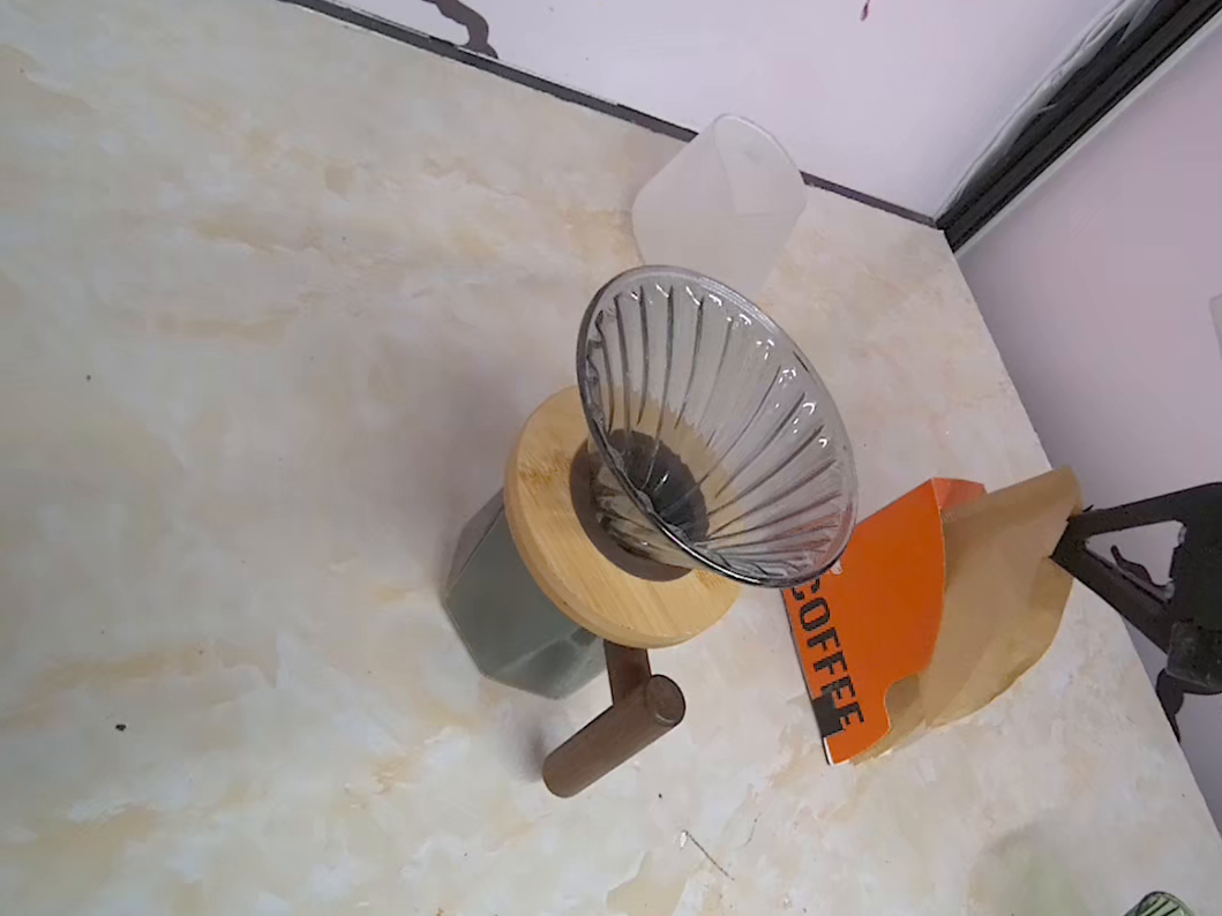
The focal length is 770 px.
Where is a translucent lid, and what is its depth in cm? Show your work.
Position in the image: (718, 196)
Edges: (661, 171), (787, 243)
Apparent span = sqrt((787 - 661)**2 + (243 - 171)**2) = 145 px
Real span ~ 9.1 cm
Depth = focal length * real span / apparent span = 770 * 9.1 / 145 = 48.3 cm
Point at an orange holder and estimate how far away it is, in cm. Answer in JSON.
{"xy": [870, 607], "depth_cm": 42.1}
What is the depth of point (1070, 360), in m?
0.80
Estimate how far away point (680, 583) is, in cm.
28.4
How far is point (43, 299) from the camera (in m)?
0.30
